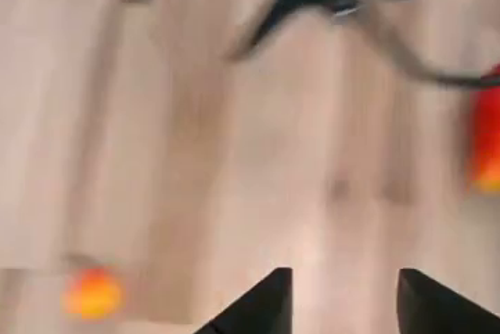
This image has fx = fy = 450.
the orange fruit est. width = 4cm
